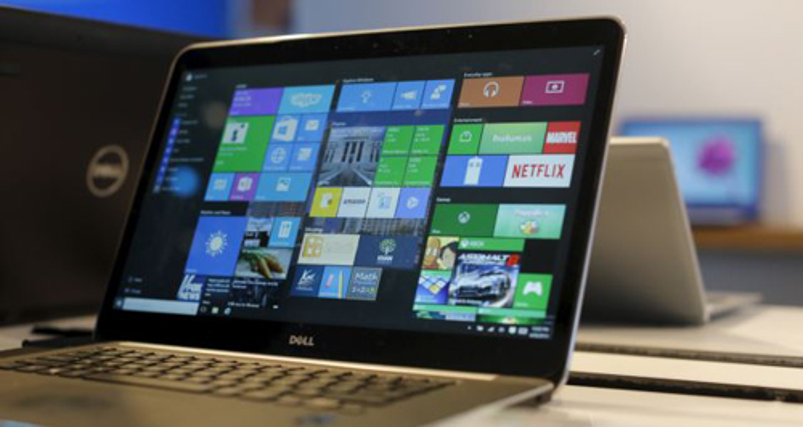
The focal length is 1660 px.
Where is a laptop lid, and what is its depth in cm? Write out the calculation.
Position in the image: (376, 198)
Edges: (121, 251), (603, 154)
Span in pixels = sqrt((603 - 121)^2 + (251 - 154)^2) = 492 px
Real span ≈ 37.6 cm
Depth = focal length * real span / span in pixels = 1660 * 37.6 / 492 = 126.9 cm
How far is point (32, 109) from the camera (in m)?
1.56
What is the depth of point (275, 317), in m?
1.27
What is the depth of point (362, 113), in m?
1.31
